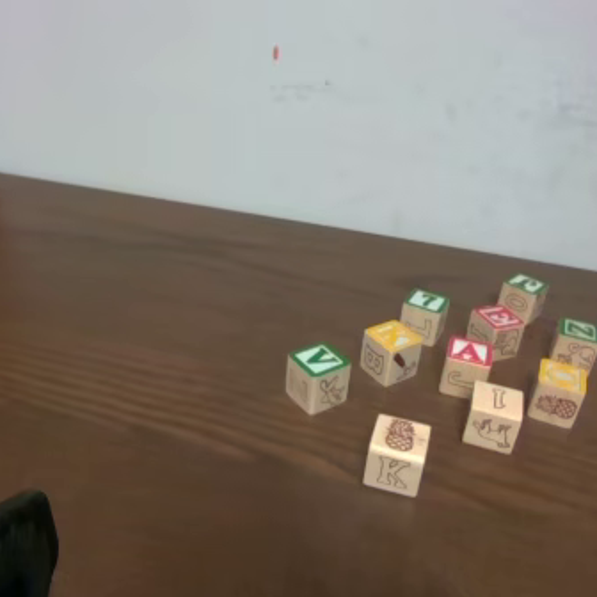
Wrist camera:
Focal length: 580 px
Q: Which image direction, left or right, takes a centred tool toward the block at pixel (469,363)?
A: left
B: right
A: B
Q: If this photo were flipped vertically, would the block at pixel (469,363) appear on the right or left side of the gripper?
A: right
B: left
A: A
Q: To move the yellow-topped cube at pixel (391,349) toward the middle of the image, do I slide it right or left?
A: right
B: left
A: B
